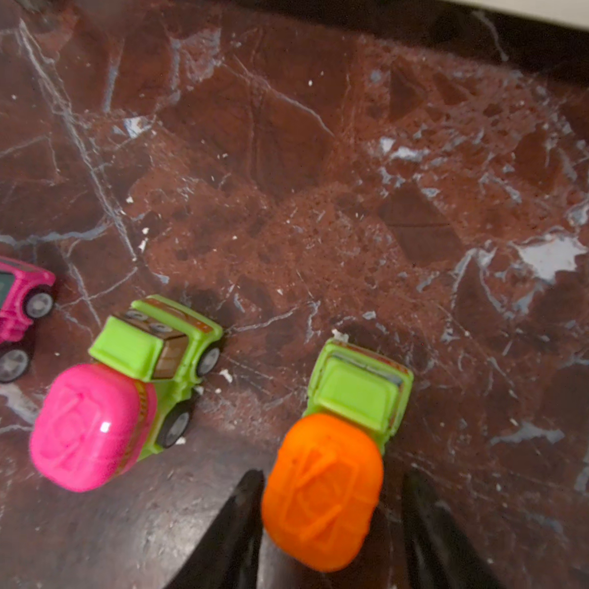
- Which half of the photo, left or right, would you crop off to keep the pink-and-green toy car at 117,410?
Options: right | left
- right
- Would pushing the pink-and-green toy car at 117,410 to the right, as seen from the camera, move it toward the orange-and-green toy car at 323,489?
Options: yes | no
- yes
